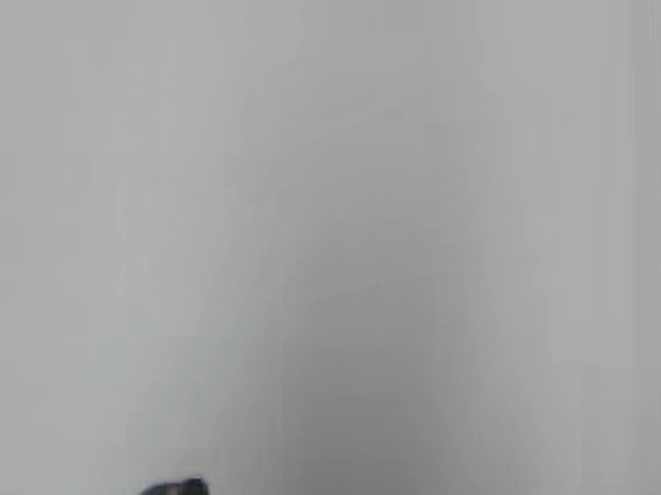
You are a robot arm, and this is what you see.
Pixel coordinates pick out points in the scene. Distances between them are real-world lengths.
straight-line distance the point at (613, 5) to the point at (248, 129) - 12.8 cm
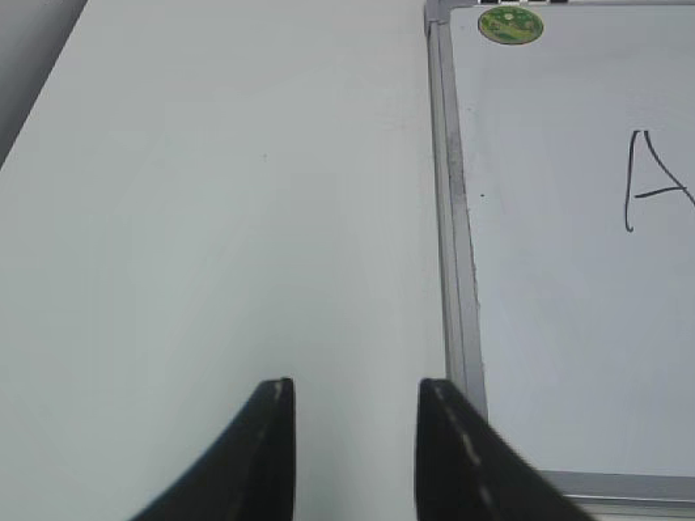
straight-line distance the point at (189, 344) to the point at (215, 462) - 30.8 cm
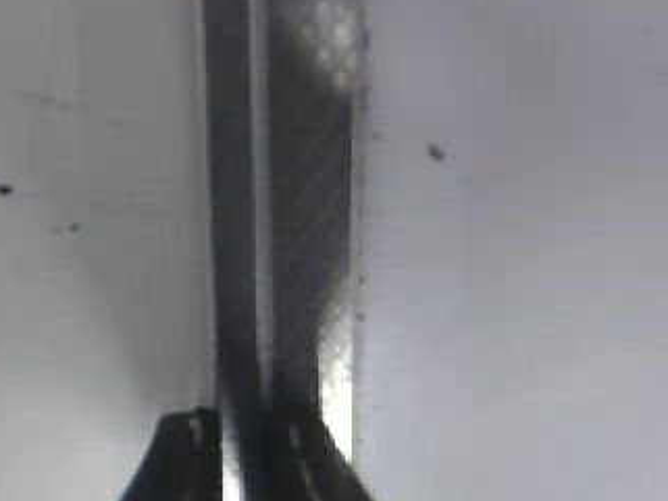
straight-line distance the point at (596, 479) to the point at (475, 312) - 2.9 cm
